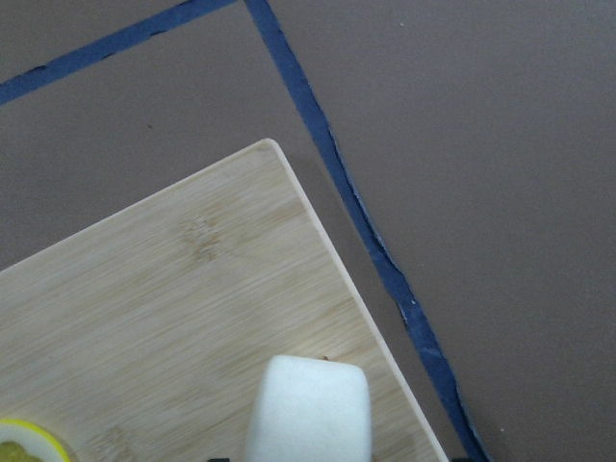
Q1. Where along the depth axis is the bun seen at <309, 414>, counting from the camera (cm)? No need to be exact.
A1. 13 centimetres or so.

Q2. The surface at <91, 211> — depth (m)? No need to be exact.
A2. I'd say 0.19 metres.

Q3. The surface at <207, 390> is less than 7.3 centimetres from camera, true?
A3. No.

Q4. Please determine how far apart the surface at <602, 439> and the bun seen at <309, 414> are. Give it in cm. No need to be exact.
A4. That's roughly 13 centimetres.

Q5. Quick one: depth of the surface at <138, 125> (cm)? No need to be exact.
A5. Around 20 centimetres.

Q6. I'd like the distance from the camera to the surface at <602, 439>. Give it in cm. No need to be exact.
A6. 18 centimetres.

